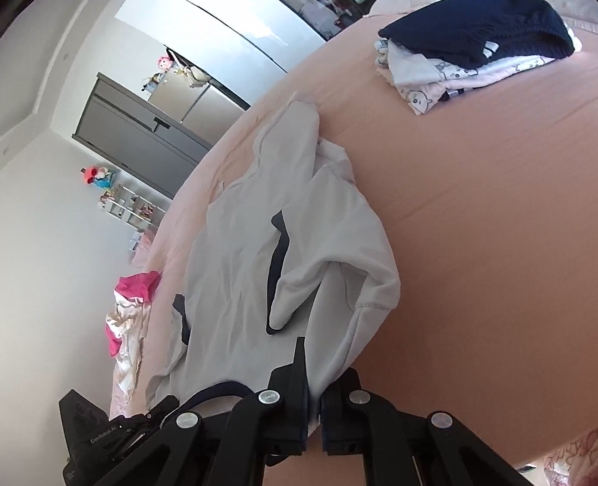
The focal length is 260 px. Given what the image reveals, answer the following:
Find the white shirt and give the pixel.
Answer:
[255,252]

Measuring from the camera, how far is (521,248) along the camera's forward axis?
0.09 metres

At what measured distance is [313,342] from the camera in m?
0.10

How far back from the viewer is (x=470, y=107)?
158mm

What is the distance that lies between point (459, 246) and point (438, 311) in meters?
0.04

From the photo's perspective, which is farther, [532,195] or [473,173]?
[473,173]

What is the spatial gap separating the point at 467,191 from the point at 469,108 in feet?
0.29

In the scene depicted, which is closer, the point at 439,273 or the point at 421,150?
the point at 439,273

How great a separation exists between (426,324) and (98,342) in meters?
2.33

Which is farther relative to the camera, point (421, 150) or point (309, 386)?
point (421, 150)

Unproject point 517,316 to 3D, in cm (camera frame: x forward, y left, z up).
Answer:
(8.4, -9.7, -3.0)

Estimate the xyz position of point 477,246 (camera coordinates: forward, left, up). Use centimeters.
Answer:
(11.5, -9.2, 0.1)

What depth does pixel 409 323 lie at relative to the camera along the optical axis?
12.3cm

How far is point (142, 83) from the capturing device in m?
2.00

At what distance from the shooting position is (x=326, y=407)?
0.07m

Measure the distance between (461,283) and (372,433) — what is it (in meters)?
0.09

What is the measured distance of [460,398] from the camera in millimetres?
84

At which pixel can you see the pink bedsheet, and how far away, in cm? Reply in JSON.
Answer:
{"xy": [507, 234], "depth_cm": 10.3}

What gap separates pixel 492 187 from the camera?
120 millimetres
